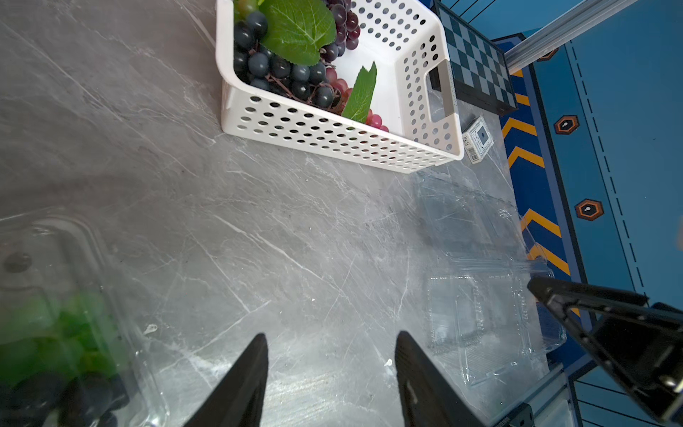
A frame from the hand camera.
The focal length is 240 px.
Would carrying the container near (72, 354) to the white basket near (402, 39) move it farther from the camera or closer to the camera? -> Farther
From the wrist camera's view, toward which side should the white basket near (402, 39) be moved to get in line with the gripper? -> Left
Which direction in the image, down or up, should the white basket near (402, 39) be moved toward the container near (72, 354)? -> Down
Taking the white basket near (402, 39) as the reference, is the green leaf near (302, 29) farther or closer from the camera's point of view? -> Closer
Which way, right or left, must a person slide the container near (72, 354) in this image to put it in line with the gripper? -> Right
Horizontally, relative to the container near (72, 354), is the green leaf left or right in the picture? -> Right
Can you tell me whether the gripper should move up or down in the image to get closer to the green leaf? -> Up
